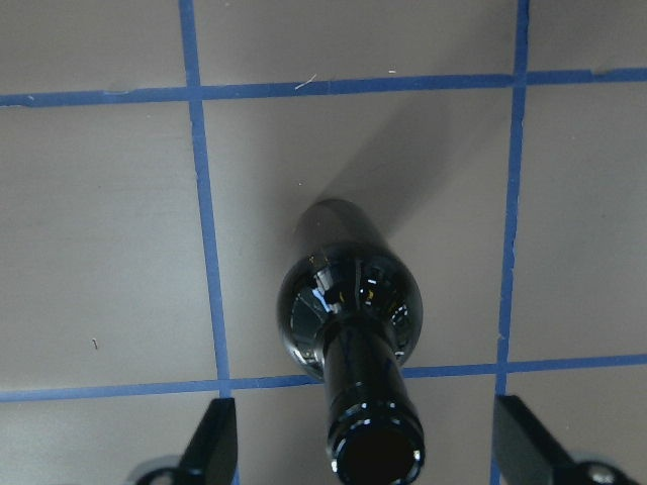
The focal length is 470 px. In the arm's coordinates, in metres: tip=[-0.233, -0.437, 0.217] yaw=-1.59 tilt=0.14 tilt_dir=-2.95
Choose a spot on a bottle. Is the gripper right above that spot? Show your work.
Bottle: pixel (349, 298)
Spot straight below the gripper: (362, 411)
Gap right in the picture ≈ -0.001 m
Gap up in the picture ≈ 0.023 m
Picture right, in the arm's axes = (cos(yaw), sin(yaw)) = (cos(-1.59), sin(-1.59)) = (-0.019, -1.000)
Picture up, in the arm's axes = (-sin(yaw), cos(yaw)) = (1.000, -0.019)
Move = gap right * picture right + gap up * picture up = -0.001 * (-0.019, -1.000) + 0.023 * (1.000, -0.019) = (0.023, 0.001) m
Target = tip + move = (-0.233, -0.437) + (0.023, 0.001) = (-0.210, -0.436) m
Distance to move = sqrt(0.023^2 + 0.001^2) = 0.023 m
Lined up (within 0.02 m)? 0.023 >= 0.02, so no
